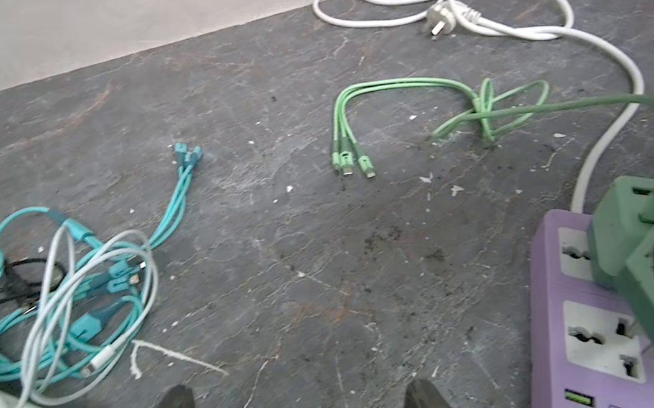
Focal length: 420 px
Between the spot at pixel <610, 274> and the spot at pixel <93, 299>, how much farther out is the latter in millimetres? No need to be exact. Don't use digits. Fifty-two millimetres
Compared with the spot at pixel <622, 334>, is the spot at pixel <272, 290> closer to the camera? No
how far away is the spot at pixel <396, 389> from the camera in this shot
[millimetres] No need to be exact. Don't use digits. Two hundred forty-seven millimetres
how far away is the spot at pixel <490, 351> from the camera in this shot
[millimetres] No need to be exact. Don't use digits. Two hundred fifty-nine millimetres
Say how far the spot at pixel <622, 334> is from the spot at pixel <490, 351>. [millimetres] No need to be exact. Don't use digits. Sixty-six millimetres
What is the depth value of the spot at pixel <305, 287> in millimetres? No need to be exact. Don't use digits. Two hundred eighty-nine millimetres
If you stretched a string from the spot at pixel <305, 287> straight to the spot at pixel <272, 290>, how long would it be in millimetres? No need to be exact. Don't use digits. Twenty-three millimetres
